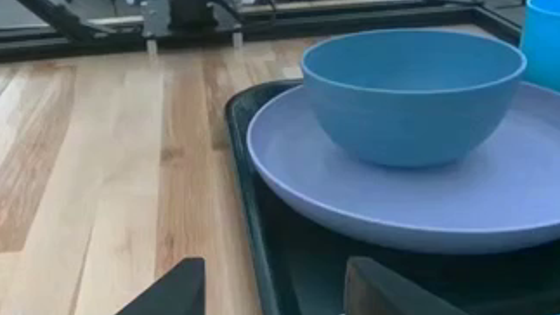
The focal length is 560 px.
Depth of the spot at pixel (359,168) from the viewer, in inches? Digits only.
16.2
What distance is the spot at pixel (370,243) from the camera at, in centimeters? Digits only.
34.7
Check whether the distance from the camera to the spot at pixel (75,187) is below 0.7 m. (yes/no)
yes
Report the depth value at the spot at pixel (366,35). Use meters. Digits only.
0.461
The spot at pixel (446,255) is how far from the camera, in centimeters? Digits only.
33.7
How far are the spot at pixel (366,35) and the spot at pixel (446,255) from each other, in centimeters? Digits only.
20.0
